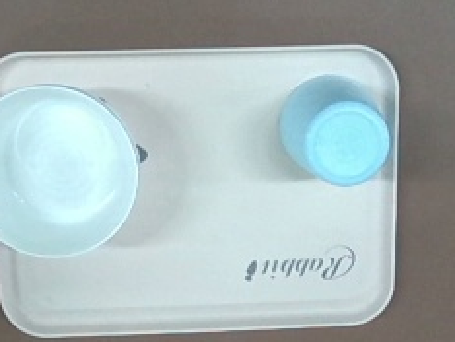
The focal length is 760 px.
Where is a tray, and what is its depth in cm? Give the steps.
Pixel: (234, 241)
Edge pixels: (188, 50), (196, 332)
Size in the image = √((196 − 188)² + (332 − 50)²) = 282 px
Real size ≈ 22.1 cm
Distance = focal length × real size / size in the image = 760 × 22.1 / 282 = 59.6 cm
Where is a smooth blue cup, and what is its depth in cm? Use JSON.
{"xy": [335, 131], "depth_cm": 47.3}
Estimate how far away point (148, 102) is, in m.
0.56
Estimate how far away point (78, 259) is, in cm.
58.4
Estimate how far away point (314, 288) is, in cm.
59.8
